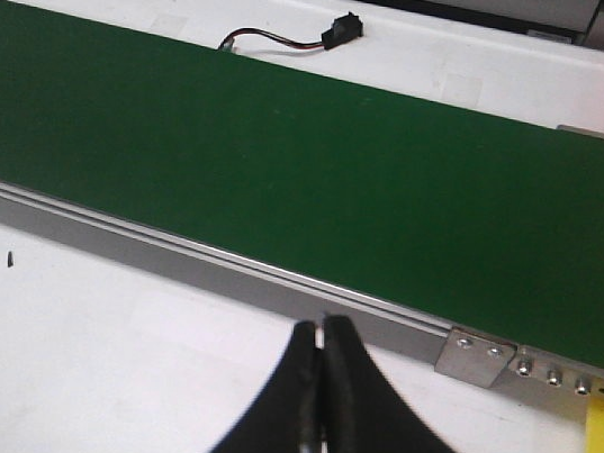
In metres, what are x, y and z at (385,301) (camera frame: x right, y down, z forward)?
(0.045, 0.040, 0.296)

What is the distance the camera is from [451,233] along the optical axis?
12.38 inches

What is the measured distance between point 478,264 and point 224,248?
0.466 ft

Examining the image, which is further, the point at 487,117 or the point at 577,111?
the point at 577,111

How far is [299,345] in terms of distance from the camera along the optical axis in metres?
0.100

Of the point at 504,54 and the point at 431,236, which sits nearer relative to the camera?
the point at 431,236

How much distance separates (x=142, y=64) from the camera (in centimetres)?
39.7

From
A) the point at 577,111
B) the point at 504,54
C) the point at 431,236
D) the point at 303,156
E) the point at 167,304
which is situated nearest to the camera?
the point at 431,236

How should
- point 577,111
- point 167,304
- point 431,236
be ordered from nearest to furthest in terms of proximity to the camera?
point 431,236, point 167,304, point 577,111

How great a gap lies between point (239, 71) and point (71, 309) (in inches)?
7.79

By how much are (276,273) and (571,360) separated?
0.157 m

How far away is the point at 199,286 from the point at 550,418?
0.234 m

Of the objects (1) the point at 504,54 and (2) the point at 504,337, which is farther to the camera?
(1) the point at 504,54

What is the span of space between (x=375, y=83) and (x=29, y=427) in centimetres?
35.4

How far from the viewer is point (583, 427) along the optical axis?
32.1 cm

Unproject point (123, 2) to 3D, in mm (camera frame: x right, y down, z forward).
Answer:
(-175, -220, 548)

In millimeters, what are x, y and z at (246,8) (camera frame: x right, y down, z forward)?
(-53, -211, 535)

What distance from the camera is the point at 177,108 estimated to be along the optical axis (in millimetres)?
374

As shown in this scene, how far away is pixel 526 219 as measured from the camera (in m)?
0.316

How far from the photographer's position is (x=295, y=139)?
1.165 ft

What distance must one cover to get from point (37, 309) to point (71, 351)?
42mm

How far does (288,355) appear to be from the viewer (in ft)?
0.317

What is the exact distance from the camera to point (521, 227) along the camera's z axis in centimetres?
31.4
